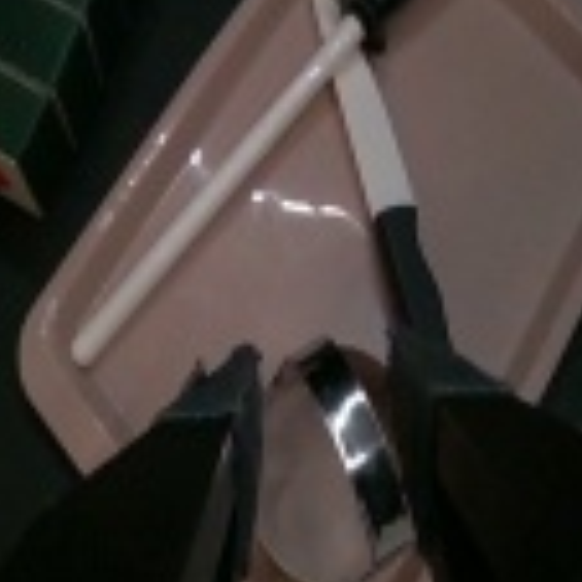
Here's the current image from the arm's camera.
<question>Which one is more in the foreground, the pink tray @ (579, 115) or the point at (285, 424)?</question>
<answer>the point at (285, 424)</answer>
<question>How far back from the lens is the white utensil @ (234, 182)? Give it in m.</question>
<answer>0.29 meters</answer>
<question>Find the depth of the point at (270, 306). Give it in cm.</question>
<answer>29 centimeters</answer>
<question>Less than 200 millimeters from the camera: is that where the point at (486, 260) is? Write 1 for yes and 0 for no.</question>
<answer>0</answer>
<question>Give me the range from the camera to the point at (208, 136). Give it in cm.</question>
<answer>31 centimeters</answer>
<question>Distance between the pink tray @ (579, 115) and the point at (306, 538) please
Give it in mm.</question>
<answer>162 millimeters</answer>
